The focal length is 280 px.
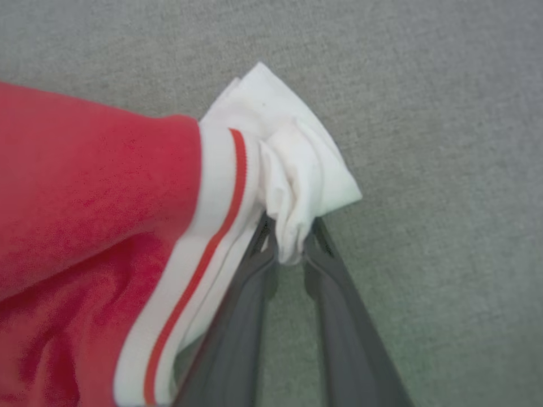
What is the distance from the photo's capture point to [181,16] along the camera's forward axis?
13.0cm

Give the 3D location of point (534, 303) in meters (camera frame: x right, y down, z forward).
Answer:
(0.098, 0.038, 0.093)

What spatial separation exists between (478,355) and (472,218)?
51 millimetres

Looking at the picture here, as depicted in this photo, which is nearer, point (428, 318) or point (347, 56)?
point (428, 318)

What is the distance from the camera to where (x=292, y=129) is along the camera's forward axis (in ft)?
0.327

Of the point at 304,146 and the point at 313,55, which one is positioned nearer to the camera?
the point at 304,146

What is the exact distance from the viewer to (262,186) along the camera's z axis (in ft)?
0.313

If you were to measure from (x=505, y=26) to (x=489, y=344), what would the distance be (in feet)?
0.453

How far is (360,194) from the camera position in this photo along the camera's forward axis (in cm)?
10.4

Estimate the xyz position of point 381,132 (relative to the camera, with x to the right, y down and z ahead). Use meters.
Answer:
(0.045, -0.029, 0.110)

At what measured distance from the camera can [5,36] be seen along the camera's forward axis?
13.9 cm

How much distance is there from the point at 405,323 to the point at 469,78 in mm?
105

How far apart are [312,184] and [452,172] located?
0.060 meters

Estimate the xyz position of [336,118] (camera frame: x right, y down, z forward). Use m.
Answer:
(0.027, -0.036, 0.113)

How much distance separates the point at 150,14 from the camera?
132 mm

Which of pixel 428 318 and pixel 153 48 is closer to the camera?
pixel 428 318

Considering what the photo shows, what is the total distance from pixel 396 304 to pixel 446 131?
0.073 metres

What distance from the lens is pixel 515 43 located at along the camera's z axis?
0.112 meters

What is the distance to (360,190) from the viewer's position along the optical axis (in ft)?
0.354

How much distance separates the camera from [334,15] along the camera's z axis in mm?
123

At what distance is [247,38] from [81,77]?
0.079 meters
